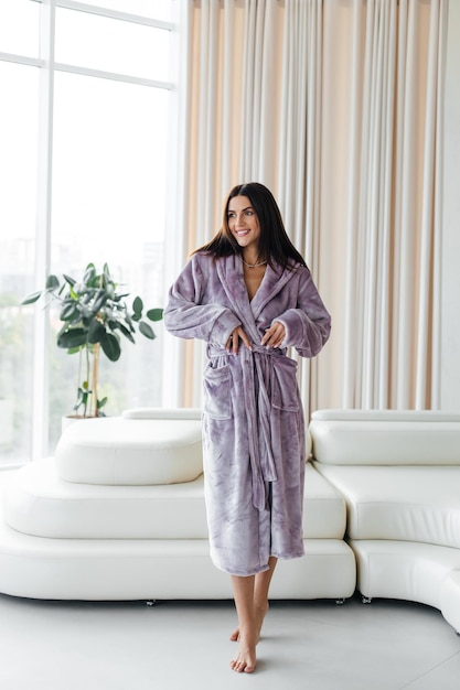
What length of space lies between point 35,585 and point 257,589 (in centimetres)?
74

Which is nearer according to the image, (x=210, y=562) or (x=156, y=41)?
(x=210, y=562)

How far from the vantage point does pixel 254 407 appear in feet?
7.07

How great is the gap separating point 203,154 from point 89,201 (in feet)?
2.80

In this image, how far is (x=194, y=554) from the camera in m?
2.46

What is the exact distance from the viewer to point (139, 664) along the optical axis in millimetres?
2111

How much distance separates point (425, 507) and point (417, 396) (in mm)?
2392

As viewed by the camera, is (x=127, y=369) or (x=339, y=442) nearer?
(x=339, y=442)

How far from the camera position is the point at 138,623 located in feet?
7.80

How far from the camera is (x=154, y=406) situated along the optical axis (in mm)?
5383

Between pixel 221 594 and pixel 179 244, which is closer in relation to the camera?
pixel 221 594

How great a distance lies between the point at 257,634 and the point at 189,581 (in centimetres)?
35

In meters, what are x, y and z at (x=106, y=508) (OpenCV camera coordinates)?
(-0.41, 0.55, 2.50)

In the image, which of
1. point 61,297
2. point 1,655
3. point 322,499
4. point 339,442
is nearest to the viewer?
point 1,655

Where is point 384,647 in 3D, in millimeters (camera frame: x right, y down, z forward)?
(462, 906, 2242)

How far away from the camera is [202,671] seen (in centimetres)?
208

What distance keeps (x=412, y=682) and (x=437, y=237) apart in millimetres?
3368

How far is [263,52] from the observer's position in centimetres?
493

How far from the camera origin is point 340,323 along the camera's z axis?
5.09 meters

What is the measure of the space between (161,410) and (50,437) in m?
1.89

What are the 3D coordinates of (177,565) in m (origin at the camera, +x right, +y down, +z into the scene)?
(-0.17, 0.72, 2.45)

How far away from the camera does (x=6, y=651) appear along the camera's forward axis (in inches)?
85.2

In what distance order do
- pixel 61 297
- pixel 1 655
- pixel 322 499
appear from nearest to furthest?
pixel 1 655
pixel 322 499
pixel 61 297
